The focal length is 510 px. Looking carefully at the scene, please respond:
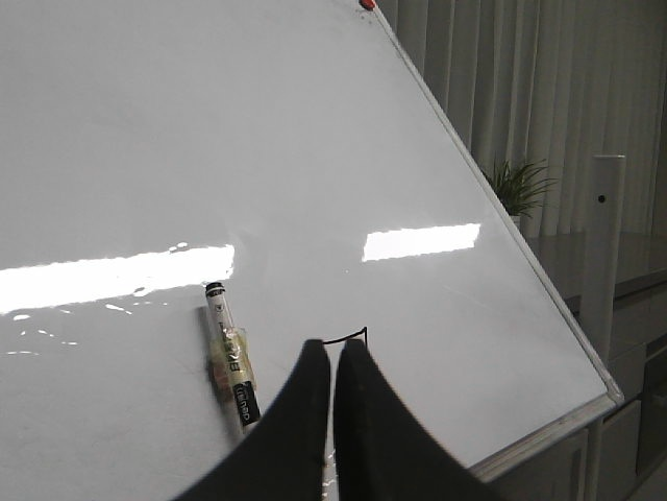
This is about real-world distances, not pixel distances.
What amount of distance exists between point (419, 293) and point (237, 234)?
21.2cm

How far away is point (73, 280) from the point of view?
0.363m

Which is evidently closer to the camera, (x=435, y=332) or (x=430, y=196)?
(x=435, y=332)

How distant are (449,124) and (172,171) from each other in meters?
0.490

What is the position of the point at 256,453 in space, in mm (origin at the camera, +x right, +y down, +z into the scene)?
(-10, 30, 70)

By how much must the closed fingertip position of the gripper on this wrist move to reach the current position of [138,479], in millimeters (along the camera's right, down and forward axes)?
(-120, 121, 204)

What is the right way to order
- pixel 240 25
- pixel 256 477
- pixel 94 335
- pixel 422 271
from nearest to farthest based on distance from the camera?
pixel 256 477 < pixel 94 335 < pixel 422 271 < pixel 240 25

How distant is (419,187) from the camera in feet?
2.190

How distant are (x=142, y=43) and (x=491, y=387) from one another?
19.84 inches

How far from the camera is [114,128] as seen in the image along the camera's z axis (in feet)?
1.484

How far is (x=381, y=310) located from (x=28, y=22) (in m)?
0.419

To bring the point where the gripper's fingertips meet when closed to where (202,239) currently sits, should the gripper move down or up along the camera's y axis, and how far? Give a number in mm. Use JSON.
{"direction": "up", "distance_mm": 25}

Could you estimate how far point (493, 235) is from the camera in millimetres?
705

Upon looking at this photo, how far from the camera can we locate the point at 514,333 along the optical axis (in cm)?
60.9

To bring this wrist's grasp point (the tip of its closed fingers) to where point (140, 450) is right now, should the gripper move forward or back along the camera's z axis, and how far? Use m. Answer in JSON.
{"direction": "forward", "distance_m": 0.213}

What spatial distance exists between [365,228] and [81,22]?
34.6 cm

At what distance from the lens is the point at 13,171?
0.382m

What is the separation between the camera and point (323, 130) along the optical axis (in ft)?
2.033

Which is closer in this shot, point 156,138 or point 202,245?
point 202,245

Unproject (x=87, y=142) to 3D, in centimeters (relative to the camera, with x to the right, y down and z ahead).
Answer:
(-20.5, -7.2, 43.1)

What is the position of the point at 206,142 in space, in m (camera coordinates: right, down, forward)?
(-0.125, -0.085, 0.505)

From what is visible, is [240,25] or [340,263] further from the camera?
[240,25]

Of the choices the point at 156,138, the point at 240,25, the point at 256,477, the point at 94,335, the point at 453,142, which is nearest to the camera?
the point at 256,477

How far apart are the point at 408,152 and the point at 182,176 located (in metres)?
0.336

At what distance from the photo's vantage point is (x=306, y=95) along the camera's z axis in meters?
0.638

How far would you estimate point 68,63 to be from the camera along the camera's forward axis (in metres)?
0.464

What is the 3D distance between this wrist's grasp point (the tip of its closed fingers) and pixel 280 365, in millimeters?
313
